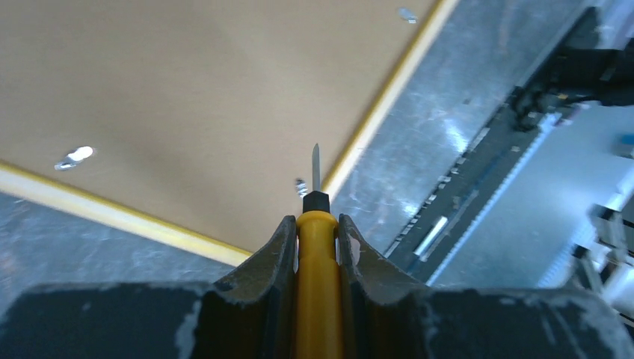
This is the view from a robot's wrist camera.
the spot at column 608, row 49 rearward offset from the spot at column 292, row 55 - 138 millimetres
